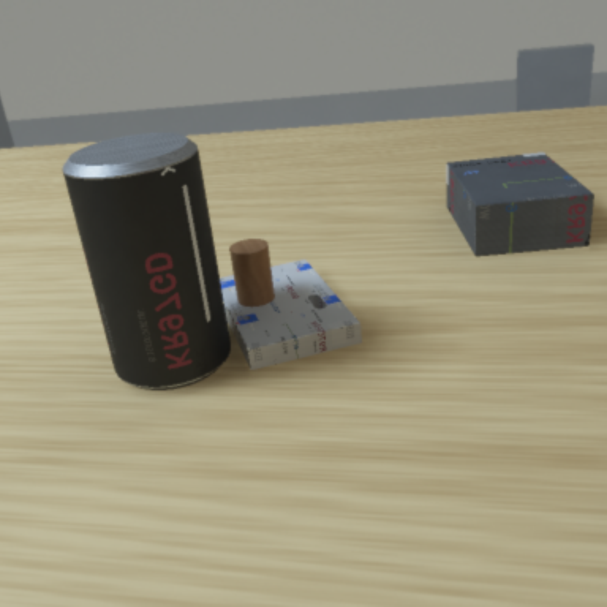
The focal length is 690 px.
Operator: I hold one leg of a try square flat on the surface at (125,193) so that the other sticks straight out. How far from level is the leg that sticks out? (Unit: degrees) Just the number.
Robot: 0
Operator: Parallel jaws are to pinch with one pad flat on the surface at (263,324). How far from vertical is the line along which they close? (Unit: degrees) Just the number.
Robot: 0
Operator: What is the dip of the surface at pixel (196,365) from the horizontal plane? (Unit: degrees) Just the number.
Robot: 90
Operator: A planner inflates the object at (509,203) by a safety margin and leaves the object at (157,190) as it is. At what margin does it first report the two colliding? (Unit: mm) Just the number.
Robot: 183
